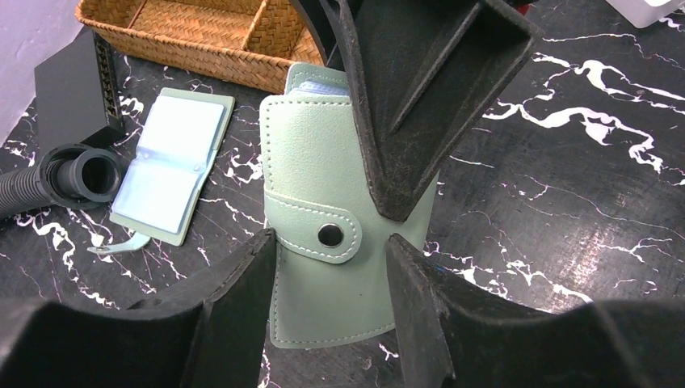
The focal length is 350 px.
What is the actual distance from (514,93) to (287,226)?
9.18 inches

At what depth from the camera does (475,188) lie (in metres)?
0.267

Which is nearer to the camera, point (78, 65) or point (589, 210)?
point (589, 210)

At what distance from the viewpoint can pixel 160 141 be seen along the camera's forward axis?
37.0 cm

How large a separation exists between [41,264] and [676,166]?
0.591m

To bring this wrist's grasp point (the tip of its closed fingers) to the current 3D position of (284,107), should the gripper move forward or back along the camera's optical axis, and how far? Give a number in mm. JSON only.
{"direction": "back", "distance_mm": 22}

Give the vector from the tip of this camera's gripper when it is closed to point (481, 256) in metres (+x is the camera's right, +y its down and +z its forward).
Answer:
(0.108, 0.025, 0.104)

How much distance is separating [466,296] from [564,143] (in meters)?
0.235

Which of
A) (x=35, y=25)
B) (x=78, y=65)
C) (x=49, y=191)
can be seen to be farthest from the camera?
(x=35, y=25)

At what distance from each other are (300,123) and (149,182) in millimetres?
295

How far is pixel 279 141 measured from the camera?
12.9cm

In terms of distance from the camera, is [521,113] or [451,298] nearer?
[451,298]

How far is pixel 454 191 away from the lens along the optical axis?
272 mm

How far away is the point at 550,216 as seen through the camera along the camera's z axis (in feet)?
0.808

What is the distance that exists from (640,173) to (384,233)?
0.699 feet

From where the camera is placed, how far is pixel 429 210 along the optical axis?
0.151 meters

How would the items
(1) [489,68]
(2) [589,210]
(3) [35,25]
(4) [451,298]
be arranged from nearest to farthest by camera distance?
1. (4) [451,298]
2. (1) [489,68]
3. (2) [589,210]
4. (3) [35,25]

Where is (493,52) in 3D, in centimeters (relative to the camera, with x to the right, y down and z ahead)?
(5.4, -4.9, 11.9)

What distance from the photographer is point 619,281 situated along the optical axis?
0.735 feet

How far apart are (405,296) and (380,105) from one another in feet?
0.227

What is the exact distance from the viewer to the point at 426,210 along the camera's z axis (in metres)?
0.150

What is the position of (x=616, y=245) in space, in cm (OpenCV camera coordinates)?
(18.7, 3.2, 23.0)

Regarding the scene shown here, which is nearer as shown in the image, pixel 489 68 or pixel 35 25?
pixel 489 68

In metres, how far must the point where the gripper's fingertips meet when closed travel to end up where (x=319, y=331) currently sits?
0.040

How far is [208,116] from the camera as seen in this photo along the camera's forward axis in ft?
1.178

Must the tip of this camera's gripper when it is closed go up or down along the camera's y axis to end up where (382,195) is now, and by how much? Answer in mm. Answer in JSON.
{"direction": "up", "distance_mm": 18}

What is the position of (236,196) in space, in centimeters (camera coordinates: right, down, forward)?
(-9.5, -0.1, 33.3)
